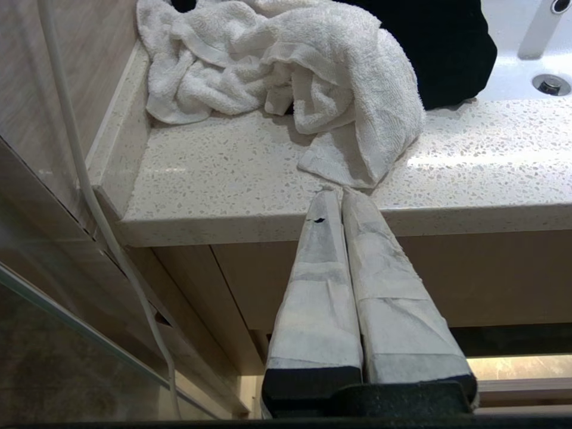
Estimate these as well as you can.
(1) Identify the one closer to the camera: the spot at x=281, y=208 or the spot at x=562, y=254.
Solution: the spot at x=281, y=208
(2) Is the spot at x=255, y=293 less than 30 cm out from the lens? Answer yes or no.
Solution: no
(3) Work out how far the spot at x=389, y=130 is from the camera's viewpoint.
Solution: about 30.4 cm
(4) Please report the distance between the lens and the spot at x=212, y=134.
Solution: about 37.0 cm
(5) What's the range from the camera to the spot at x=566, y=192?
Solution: about 30.6 cm
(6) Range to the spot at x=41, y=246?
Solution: about 29.3 cm
